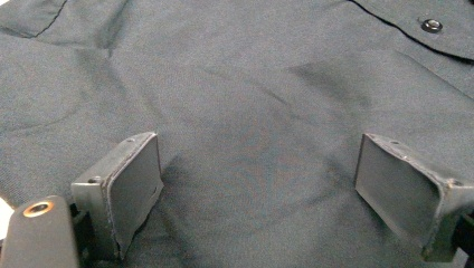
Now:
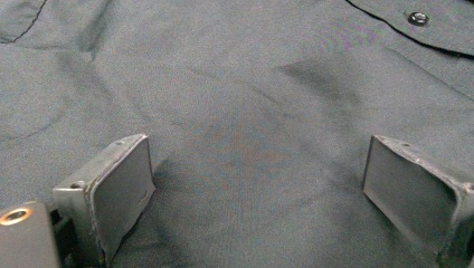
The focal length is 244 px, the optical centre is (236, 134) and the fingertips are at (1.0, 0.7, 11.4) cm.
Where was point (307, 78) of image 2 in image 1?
[318, 80]
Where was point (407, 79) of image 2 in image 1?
[419, 84]
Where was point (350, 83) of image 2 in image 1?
[361, 86]
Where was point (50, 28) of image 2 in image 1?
[71, 25]
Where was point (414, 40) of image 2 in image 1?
[427, 47]
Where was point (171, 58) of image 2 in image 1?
[185, 57]
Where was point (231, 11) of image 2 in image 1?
[245, 14]
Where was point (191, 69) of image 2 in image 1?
[204, 69]
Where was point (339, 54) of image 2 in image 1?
[350, 57]
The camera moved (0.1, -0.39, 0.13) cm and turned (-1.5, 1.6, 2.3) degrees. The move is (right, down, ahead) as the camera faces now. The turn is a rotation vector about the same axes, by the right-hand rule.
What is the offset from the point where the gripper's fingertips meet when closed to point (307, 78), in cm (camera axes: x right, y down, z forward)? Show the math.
In image 1: (318, 80)
Lens distortion: small
With the camera's turn undone = (318, 80) rotated by (1.5, -1.6, -2.3) degrees = (309, 71)
Disparity in y = 71 - 78 = -7 px, too small to triangulate
Estimated depth: about 12.2 cm
Right of the camera = (x - centre x) * depth / focal length = (307 - 236) * 12.2 / 244 = 3.5 cm
Down from the camera = (y - centre y) * depth / focal length = (78 - 134) * 12.2 / 244 = -2.8 cm
From the fingertips = (right, down, depth) - fingertips = (3.5, -2.8, 12.2) - (1.0, 0.7, 11.4) = (2.5, -3.5, 0.8) cm
Between the fingers? no
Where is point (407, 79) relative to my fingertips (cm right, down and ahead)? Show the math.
In image 1: (419, 84)
Lens distortion: small
With the camera's turn undone = (419, 84) rotated by (1.5, -1.6, -2.3) degrees = (407, 71)
Disparity in y = 71 - 79 = -8 px, too small to triangulate
Estimated depth: about 12.0 cm
Right of the camera = (x - centre x) * depth / focal length = (407 - 236) * 12.0 / 244 = 8.4 cm
Down from the camera = (y - centre y) * depth / focal length = (79 - 134) * 12.0 / 244 = -2.7 cm
From the fingertips = (right, down, depth) - fingertips = (8.4, -2.7, 12.0) - (1.0, 0.7, 11.4) = (7.4, -3.4, 0.6) cm
Between the fingers? no
